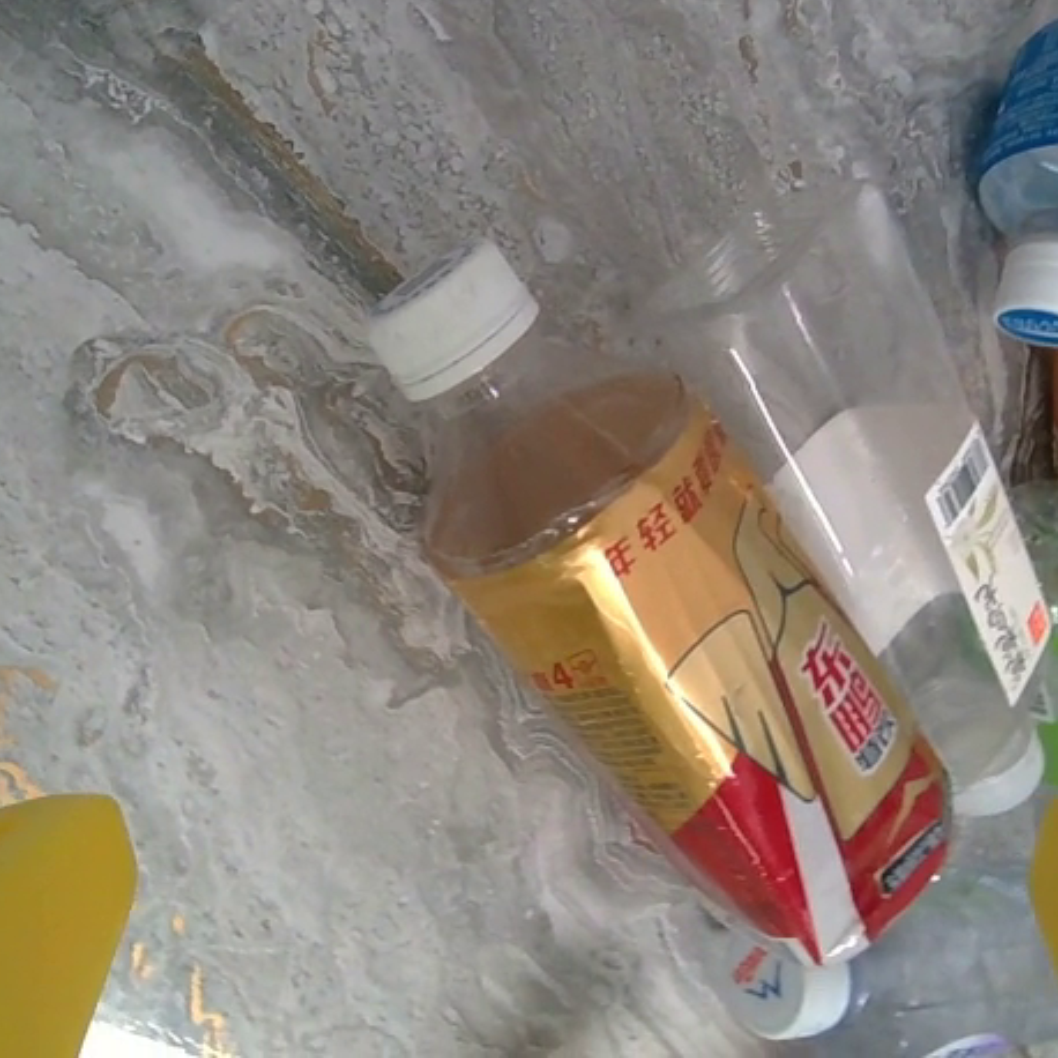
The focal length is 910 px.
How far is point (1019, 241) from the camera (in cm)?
27.7
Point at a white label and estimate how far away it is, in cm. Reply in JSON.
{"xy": [966, 502], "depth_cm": 23.3}
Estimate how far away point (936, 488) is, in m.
0.225
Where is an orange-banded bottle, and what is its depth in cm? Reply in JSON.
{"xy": [613, 539], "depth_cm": 16.0}
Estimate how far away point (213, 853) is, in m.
0.191
